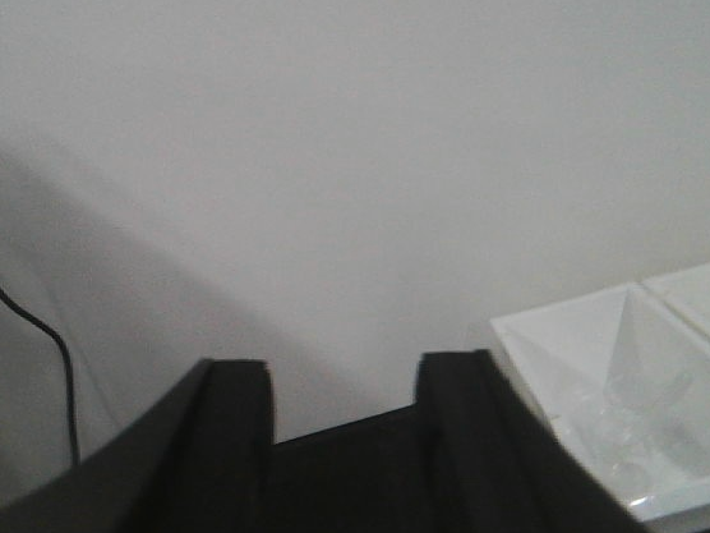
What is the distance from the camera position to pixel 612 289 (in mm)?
660

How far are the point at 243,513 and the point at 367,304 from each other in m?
0.64

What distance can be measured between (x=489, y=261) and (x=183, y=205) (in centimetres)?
34.1

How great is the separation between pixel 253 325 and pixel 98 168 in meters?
0.24

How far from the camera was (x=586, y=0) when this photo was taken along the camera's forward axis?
61.1 centimetres

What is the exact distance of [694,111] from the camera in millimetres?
656

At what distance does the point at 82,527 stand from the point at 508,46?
0.64 m

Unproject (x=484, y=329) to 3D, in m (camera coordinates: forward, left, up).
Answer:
(0.734, -0.150, -0.072)

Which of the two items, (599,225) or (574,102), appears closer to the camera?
(574,102)

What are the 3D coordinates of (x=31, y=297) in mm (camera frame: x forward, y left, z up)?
(693, 358, -34)

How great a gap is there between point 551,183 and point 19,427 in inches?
26.39

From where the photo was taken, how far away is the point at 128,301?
2.296ft

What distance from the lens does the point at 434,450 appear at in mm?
96

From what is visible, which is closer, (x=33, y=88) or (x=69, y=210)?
(x=33, y=88)

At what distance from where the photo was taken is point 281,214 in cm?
67.3

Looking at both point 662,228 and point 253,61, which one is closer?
point 253,61

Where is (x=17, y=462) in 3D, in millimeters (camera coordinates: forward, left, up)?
(764, 406, -234)

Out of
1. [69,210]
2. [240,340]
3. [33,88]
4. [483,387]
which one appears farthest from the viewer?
[240,340]

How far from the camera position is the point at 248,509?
0.264 feet

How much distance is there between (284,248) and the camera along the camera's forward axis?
0.69m

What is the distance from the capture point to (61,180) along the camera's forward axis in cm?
65.0

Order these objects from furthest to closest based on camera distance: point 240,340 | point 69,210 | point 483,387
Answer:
point 240,340
point 69,210
point 483,387

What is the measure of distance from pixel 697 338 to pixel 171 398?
21.95 inches
